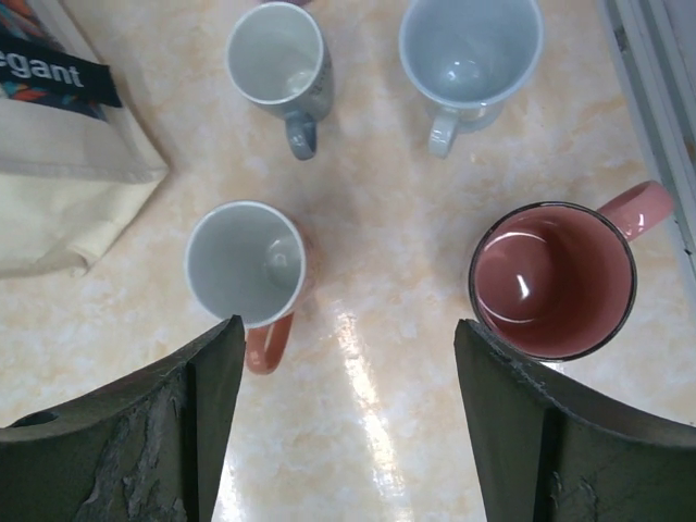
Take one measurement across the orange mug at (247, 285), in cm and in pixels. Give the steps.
True span ≈ 7.9 cm
Edge pixels: (211, 313), (309, 241)
Span in the image = √((309 − 211)² + (313 − 241)²) = 122 px
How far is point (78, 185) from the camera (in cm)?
35.3
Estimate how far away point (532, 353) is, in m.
0.255
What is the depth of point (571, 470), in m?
0.070
